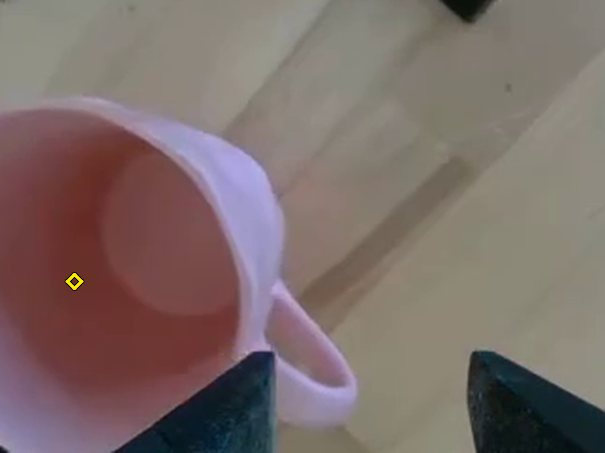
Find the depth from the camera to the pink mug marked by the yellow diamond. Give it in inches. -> Around 8.0 inches
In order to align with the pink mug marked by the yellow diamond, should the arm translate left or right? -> Left
